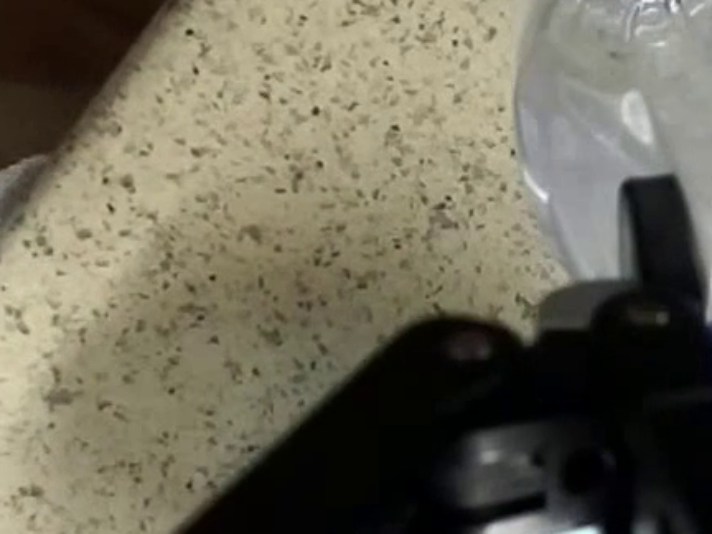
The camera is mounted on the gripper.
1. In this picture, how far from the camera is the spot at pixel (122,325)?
Close to 425 mm.
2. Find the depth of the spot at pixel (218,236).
Around 417 mm.
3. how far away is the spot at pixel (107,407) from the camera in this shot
432 mm.
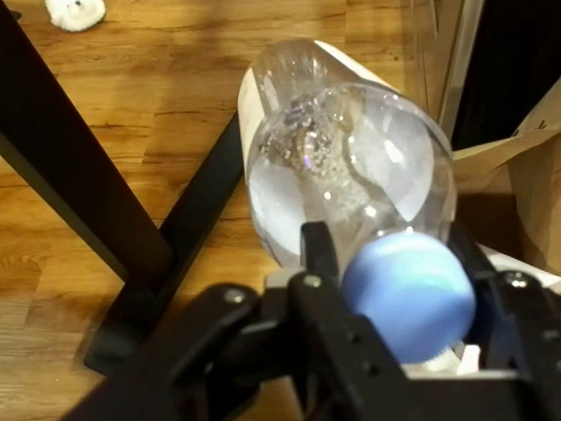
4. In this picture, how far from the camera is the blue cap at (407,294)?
Close to 134 mm.
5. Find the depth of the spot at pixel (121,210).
Around 714 mm.
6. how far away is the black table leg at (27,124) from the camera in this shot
518 mm.
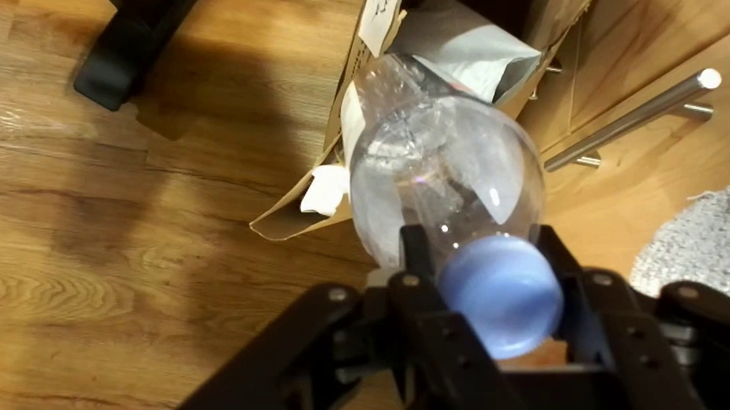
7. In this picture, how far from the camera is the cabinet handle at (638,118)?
Close to 291 mm.
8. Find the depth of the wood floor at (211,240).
Around 851 mm.
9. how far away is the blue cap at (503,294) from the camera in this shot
132 mm.
